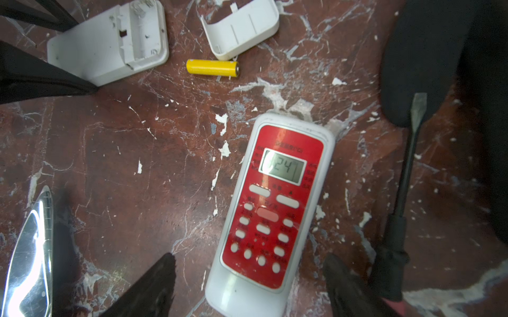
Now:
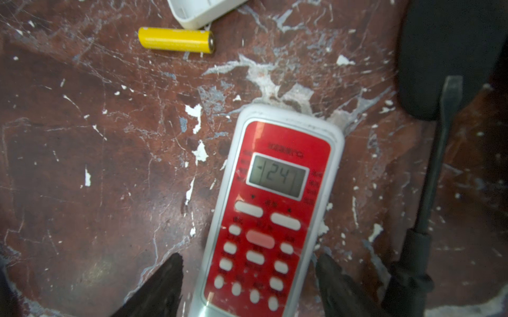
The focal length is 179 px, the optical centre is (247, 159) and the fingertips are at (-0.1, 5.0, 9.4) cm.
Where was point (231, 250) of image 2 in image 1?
[244, 222]
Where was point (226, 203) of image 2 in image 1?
[243, 185]
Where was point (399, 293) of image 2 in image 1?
[380, 266]
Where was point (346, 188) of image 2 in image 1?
[340, 181]
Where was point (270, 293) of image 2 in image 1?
[274, 259]
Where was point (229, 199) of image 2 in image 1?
[245, 183]
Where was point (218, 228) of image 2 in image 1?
[236, 205]
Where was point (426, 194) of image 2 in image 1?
[402, 184]
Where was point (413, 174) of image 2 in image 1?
[396, 171]
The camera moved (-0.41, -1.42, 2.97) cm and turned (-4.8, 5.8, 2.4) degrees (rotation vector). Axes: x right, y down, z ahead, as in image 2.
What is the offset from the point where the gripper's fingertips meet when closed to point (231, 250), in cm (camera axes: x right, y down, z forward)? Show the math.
In image 1: (244, 222)
Lens distortion: small
Corrected for the turn = (244, 222) rotated by (4.8, -5.8, -2.4) degrees = (228, 206)
Disparity in y = 206 - 250 = -44 px
Pixels from centre = 206 - 159 = 47 px
Depth = (focal length × move down - pixels from centre × move ahead) / disparity = (179 × (-1.42) - 47 × 2.97) / (-44) = (-254.18 - 139.59) / (-44) = -393.77 / (-44) = 8.9 cm
Right of the camera ≈ -0.8 cm
Down from the camera ≈ 4.3 cm
From the fingertips = (right, down, depth) - fingertips = (-0.8, 4.3, 8.9) - (-0.1, 5.0, 9.4) = (-0.7, -0.7, -0.5) cm
Between the fingers? yes
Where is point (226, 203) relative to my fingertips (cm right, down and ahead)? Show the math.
In image 1: (243, 185)
Lens distortion: small
Corrected for the turn = (243, 185) rotated by (4.8, -5.8, -2.4) degrees = (226, 170)
Disparity in y = 170 - 203 = -33 px
Pixels from centre = 170 - 159 = 11 px
Depth = (focal length × move down - pixels from centre × move ahead) / disparity = (179 × (-1.42) - 11 × 2.97) / (-33) = (-254.18 - 32.67) / (-33) = -286.85 / (-33) = 8.7 cm
Right of the camera = (x - centre x) × depth / focal length = (226 - 247) × 8.7 / 179 = -1.0 cm
Down from the camera = (y - centre y) × depth / focal length = (203 - 159) × 8.7 / 179 = 2.1 cm
From the fingertips = (right, down, depth) - fingertips = (-1.0, 2.1, 8.7) - (-0.1, 5.0, 9.4) = (-0.9, -2.9, -0.7) cm
Between the fingers? no
